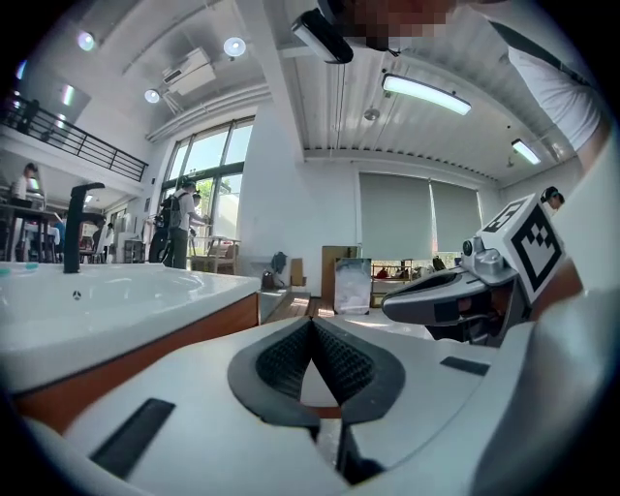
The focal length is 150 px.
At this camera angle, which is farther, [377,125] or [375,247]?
[375,247]

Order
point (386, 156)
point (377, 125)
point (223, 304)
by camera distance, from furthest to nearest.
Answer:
point (386, 156) → point (377, 125) → point (223, 304)

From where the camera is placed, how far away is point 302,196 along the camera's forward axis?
9.430ft

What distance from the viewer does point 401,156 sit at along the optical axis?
8.562ft

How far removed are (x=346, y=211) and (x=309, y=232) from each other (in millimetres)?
843

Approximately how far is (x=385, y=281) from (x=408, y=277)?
0.57 m

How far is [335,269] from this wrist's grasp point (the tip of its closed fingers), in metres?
2.11

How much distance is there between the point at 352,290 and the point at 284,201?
83.23 inches

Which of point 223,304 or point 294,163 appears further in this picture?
point 294,163

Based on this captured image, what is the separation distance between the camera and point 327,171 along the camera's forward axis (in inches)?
113.11

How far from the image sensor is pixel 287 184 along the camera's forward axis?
9.532 feet

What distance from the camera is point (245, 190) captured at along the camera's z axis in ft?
9.72

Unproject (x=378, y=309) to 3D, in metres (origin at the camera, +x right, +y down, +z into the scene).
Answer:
(1.178, 1.100, 2.300)

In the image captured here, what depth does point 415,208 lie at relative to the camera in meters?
2.85

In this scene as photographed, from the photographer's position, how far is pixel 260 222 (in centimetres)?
288.6

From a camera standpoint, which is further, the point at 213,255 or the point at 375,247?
the point at 375,247

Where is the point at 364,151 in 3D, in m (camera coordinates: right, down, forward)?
(1.144, -2.002, 2.675)

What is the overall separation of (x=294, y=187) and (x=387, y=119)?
83.89 inches

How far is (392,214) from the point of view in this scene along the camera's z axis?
286.3 centimetres

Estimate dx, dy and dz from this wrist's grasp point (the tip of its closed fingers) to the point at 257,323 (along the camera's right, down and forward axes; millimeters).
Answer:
(-138, 134, 213)

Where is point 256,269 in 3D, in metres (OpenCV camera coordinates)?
(-1.021, 0.443, 2.650)

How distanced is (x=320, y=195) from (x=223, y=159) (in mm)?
3068

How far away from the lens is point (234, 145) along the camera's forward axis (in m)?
3.48

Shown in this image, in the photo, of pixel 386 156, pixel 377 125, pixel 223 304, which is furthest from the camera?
pixel 386 156

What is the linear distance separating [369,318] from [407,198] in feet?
8.77

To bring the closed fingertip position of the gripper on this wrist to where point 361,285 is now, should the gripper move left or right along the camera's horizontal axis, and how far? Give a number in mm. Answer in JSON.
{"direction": "right", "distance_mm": 771}

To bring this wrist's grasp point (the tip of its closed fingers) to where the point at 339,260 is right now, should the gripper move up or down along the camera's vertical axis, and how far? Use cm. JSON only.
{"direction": "down", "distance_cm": 15.3}
